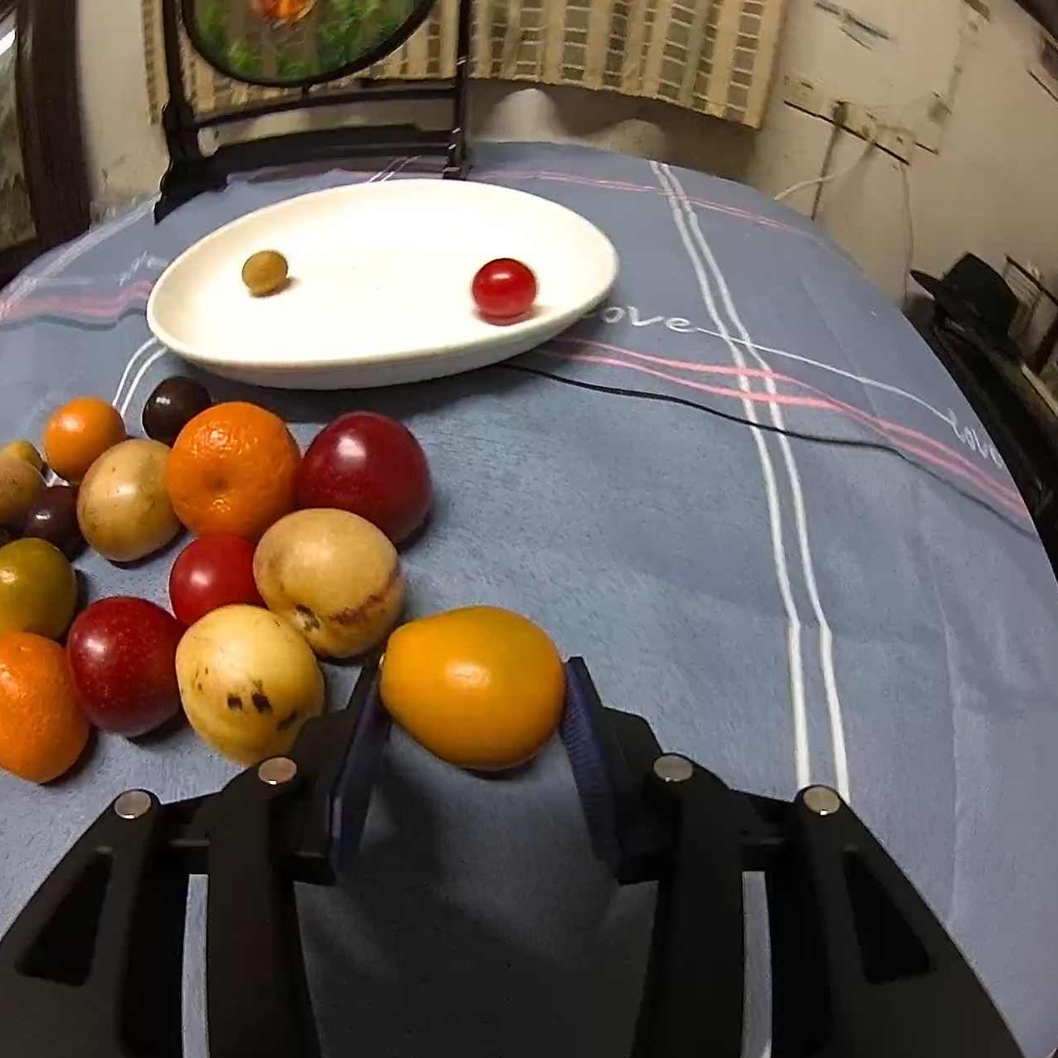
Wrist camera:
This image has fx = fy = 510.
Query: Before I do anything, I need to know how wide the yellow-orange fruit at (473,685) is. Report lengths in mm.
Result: I'd put it at 40 mm.
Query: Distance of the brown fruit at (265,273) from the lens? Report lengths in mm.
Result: That's 242 mm.
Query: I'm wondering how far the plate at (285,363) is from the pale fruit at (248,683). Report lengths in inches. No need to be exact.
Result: Roughly 5 in in a straight line.
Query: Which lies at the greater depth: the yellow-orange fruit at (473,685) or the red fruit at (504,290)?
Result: It's the red fruit.
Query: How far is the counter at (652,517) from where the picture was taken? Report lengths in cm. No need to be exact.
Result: Its depth is about 17 cm.
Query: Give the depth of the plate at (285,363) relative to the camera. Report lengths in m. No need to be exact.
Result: Approximately 0.16 m.
